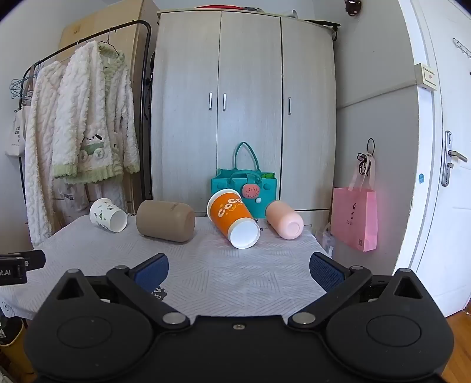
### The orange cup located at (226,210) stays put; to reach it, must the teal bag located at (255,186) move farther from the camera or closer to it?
closer

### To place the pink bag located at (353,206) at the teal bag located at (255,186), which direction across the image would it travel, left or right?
left

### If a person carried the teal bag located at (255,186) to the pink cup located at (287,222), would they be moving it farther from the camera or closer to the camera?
closer

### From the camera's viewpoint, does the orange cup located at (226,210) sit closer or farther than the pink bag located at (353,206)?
closer

